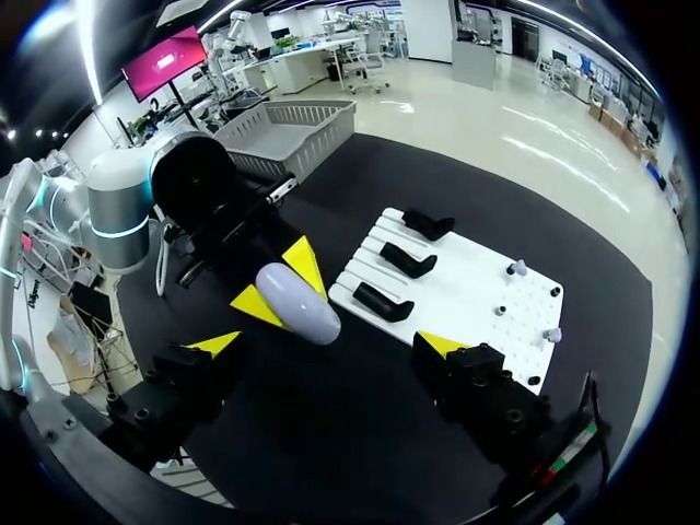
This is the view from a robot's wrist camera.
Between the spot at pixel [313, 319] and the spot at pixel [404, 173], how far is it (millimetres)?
Around 339 mm.

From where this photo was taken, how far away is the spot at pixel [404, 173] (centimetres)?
Around 37.4 cm.

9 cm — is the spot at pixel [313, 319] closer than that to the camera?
No.

